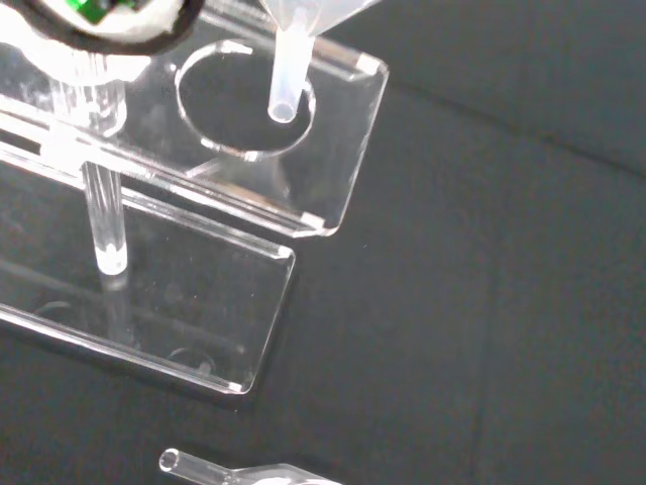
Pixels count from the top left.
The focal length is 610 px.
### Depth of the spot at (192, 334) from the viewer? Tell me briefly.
Estimated at 14.1 in.

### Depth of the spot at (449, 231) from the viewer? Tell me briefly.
Estimated at 17.2 in.

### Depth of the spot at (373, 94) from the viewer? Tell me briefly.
Estimated at 8.6 in.

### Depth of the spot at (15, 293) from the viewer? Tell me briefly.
Estimated at 13.5 in.

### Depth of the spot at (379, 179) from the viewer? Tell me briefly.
Estimated at 17.4 in.

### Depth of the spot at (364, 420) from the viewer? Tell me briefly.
Estimated at 14.3 in.

